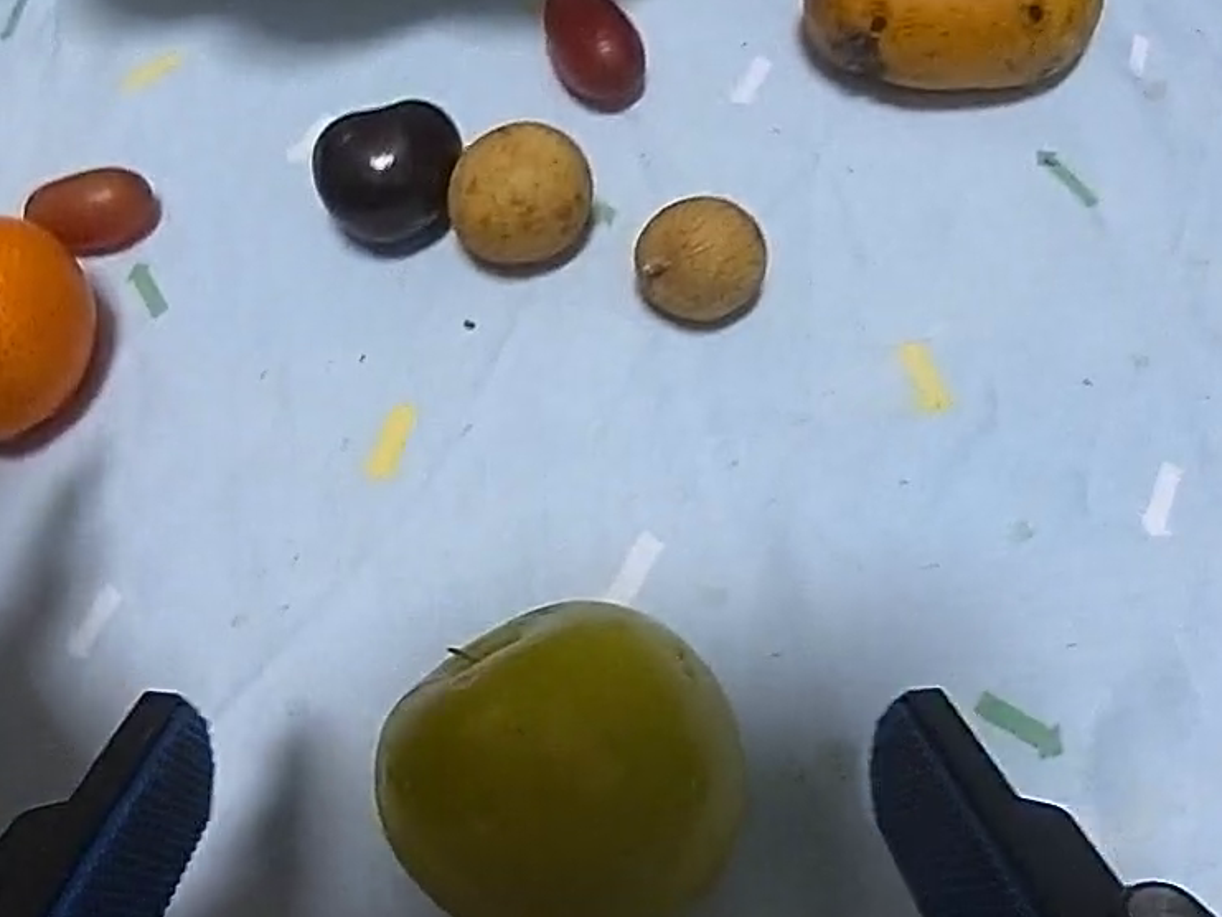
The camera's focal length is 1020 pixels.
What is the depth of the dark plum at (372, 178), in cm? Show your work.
True size ≈ 2.6 cm
Edge pixels: (314, 178), (451, 178)
Apparent size = 451 - 314 = 137 px
Distance = focal length × true size / apparent size = 1020 × 2.6 / 137 = 19.4 cm
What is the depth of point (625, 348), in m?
0.182
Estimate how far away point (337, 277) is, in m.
0.197
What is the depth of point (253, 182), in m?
0.210
